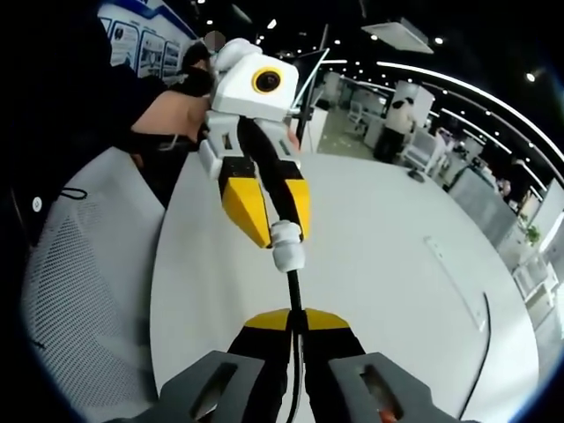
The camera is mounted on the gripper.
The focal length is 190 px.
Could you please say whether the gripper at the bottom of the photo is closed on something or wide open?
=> It is closed on a dark cable.
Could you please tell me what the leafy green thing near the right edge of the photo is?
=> A plant
Which is farther out, the gland at (286,248) or the spot at (447,262)?
=> The spot at (447,262).
please estimate depth for the spot at (405,143)
Spell it out.
=> Two thousand five hundred sixty-seven millimetres.
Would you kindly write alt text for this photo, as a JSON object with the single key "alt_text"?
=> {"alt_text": "Fisheye view over a pale table in an office, with two yellow-and-black grippers holding a dark cable that has a white fitting on it."}
